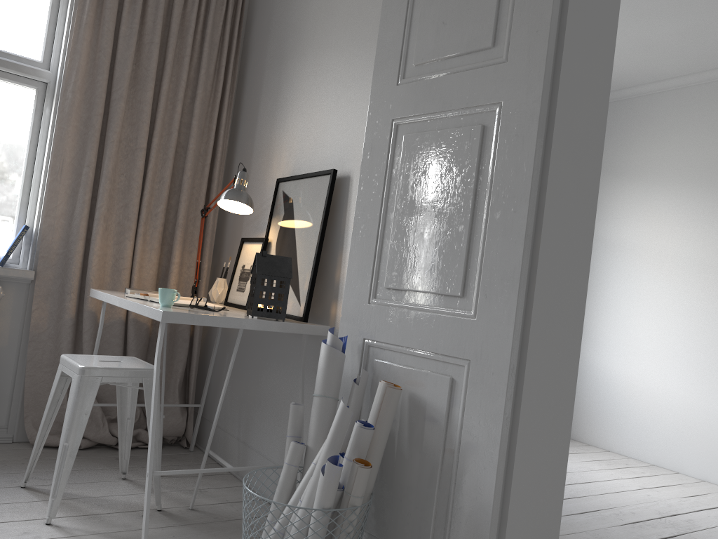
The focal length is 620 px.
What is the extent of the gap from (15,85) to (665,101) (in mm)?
4313

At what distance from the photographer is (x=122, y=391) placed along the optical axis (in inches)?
103

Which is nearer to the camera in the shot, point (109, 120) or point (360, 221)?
point (360, 221)

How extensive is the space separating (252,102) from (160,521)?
83.4 inches

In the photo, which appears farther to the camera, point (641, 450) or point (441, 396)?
point (641, 450)

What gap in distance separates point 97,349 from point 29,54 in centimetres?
151

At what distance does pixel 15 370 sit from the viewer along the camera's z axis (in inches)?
117

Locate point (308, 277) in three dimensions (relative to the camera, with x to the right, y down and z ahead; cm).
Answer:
(-20, 4, 246)

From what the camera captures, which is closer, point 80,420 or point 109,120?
point 80,420

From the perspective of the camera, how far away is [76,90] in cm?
298

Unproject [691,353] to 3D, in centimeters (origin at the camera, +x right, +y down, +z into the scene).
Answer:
(228, 59, 426)

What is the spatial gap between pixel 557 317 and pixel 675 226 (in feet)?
10.8

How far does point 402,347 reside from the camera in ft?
6.15

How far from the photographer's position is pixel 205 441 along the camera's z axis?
326cm

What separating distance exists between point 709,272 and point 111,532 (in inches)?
156

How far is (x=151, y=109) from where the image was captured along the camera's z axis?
3163mm

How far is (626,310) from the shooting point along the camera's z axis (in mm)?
4695

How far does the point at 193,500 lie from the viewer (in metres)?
2.40

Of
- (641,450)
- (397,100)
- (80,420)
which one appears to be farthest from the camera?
(641,450)

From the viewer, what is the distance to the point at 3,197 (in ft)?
9.94

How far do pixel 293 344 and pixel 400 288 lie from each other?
874 mm

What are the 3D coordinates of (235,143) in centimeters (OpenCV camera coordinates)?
(-69, -69, 347)

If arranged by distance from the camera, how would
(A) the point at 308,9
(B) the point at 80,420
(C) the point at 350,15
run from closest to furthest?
(B) the point at 80,420 < (C) the point at 350,15 < (A) the point at 308,9
